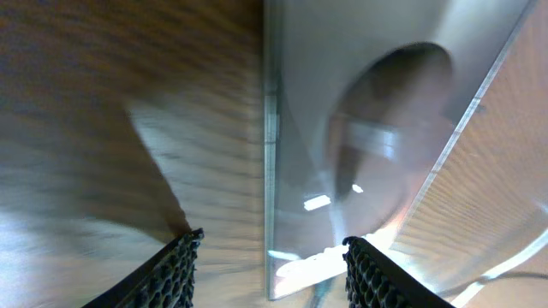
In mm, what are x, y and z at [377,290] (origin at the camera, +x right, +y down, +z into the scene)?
(25, 34, 69)

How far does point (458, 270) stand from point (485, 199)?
0.270 meters

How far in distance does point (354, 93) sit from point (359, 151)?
0.98 inches

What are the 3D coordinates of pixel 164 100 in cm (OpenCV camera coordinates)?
(-2.5, -1.2, 6.1)

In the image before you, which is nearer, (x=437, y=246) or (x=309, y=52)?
(x=309, y=52)

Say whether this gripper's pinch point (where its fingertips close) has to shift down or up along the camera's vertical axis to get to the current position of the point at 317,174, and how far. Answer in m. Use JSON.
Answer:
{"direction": "up", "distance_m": 0.027}

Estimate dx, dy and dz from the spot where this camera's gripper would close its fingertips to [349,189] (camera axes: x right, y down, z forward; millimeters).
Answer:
(30, -20, 15)

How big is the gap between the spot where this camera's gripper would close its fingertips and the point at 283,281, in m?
0.063

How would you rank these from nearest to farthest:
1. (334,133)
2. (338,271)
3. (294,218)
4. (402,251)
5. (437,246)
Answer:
(334,133)
(294,218)
(338,271)
(402,251)
(437,246)

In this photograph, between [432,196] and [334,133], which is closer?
[334,133]

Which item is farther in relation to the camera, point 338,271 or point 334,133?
point 338,271

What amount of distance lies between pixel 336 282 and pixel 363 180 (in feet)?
0.405

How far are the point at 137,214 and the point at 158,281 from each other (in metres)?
0.021

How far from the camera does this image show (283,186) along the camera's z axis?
0.314 ft

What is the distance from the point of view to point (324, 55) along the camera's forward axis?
0.067m

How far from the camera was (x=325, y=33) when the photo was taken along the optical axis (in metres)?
0.064

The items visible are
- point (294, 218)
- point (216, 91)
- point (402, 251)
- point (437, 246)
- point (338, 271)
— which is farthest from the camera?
point (437, 246)

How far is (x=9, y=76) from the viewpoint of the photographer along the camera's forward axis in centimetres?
4.7

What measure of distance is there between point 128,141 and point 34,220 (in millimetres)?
31

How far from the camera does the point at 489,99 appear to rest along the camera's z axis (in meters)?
0.125

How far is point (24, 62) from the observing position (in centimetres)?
4.7

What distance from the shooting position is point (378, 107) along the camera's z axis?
0.282ft

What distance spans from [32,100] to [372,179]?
0.346ft

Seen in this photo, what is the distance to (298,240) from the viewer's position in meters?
0.124

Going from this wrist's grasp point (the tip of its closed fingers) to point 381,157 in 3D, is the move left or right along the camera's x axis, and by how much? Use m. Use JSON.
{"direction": "right", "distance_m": 0.041}

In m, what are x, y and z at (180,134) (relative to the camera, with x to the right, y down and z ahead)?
(-0.024, -0.005, 0.069)

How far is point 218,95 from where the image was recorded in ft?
0.217
